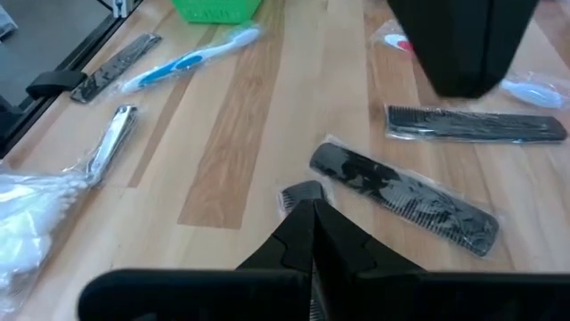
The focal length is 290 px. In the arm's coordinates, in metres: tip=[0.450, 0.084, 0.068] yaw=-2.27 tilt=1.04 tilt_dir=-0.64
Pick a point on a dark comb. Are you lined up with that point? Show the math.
Dark comb: pixel (450, 218)
Going straight down, the gripper lands at: (316, 277)
Gap right in the image: about 0.087 m
Gap up in the image: about 0.034 m
Image right, in the arm's axes = (cos(yaw), sin(yaw)) = (cos(-2.27), sin(-2.27)) = (-0.644, -0.765)
Image up, in the arm's axes = (-sin(yaw), cos(yaw)) = (0.765, -0.644)
Move = gap right * image right + gap up * image up = 0.087 * (-0.644, -0.765) + 0.034 * (0.765, -0.644) = (-0.030, -0.088) m
New position = tip + move = (0.450, 0.084) + (-0.030, -0.088) = (0.420, -0.004) m
Distance to move = sqrt((-0.030)^2 + (-0.088)^2) = 0.093 m
Lined up (within 0.02 m)? 0.093 >= 0.02, so no
